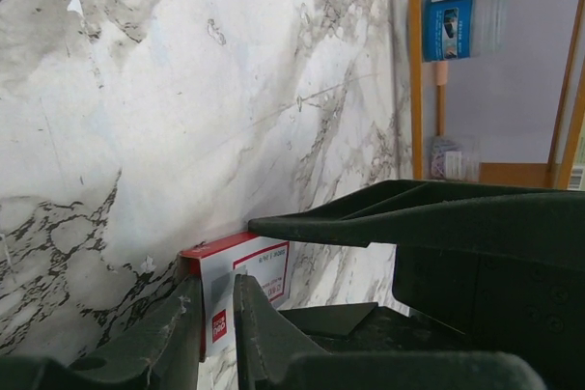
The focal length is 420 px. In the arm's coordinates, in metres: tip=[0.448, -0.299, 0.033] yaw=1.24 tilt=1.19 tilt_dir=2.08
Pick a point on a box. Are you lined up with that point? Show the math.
Box: at (247, 254)
Where the gripper would land if lowered vertically: (215, 282)
Gap right in the image ≈ 0.020 m
Gap up in the image ≈ 0.008 m
Image right, in the arm's axes = (cos(yaw), sin(yaw)) = (cos(1.24), sin(1.24)) = (0.325, 0.946)
Image up, in the arm's axes = (-sin(yaw), cos(yaw)) = (-0.946, 0.325)
Move = gap right · image right + gap up · image up = 0.020 · (0.325, 0.946) + 0.008 · (-0.946, 0.325) = (-0.001, 0.022) m
Goal = tip + move = (0.448, -0.299) + (-0.001, 0.022) = (0.447, -0.277) m
Length of the move = √((-0.001)² + 0.022²) = 0.022 m
Lined up (within 0.02 m)? 0.022 ≥ 0.02, so no
